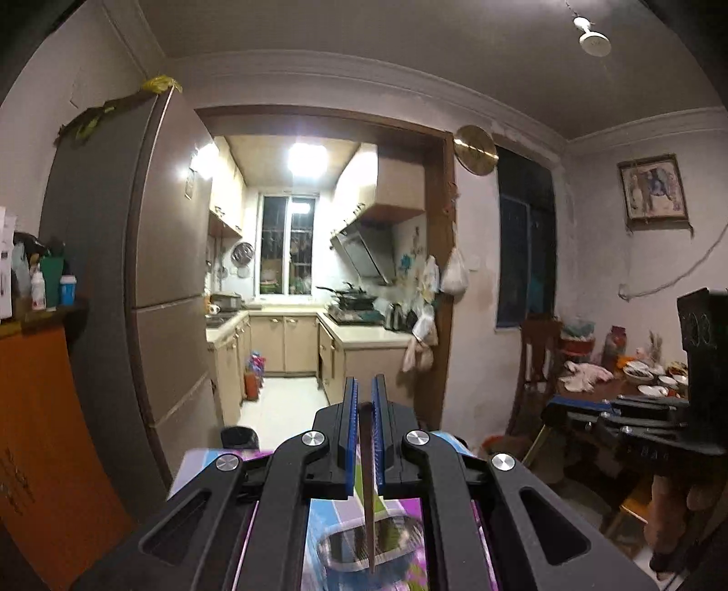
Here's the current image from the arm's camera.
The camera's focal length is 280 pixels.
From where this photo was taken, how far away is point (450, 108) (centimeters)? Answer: 143 cm
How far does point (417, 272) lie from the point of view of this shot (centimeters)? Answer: 197 cm
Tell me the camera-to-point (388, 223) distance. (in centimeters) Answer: 232 cm
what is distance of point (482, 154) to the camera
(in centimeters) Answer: 151 cm
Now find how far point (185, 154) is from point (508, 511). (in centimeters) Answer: 113 cm
